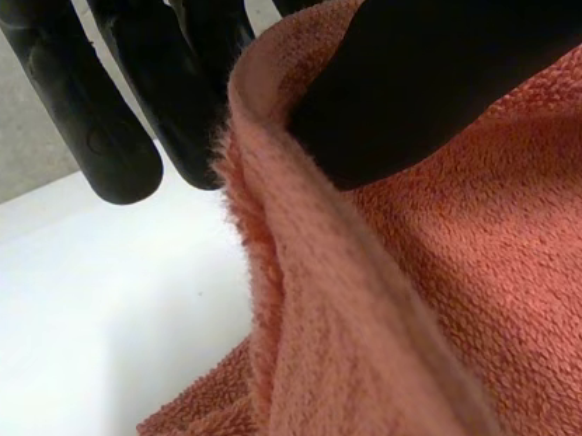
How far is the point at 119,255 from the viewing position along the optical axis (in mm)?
369

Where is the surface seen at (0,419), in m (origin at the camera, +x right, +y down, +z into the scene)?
(-0.135, 0.094, 0.254)

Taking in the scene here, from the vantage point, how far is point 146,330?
11.06 inches

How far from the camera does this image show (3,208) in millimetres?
572

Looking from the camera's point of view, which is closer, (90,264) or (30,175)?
(90,264)

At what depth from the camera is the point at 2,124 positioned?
1.840 feet

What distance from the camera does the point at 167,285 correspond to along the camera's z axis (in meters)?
0.314

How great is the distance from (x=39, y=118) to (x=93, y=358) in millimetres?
383

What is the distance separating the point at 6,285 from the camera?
38.9 centimetres

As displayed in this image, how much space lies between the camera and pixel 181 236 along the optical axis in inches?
14.33

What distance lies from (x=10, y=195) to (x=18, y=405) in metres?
0.390

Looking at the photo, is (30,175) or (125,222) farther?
(30,175)

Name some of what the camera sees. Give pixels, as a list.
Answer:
- terry cloth (495, 317)

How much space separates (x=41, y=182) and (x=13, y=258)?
0.606ft

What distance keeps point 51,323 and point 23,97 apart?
33.5 cm

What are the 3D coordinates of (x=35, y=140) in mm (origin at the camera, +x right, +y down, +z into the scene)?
(-274, -83, 576)

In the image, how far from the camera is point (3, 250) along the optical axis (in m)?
0.454
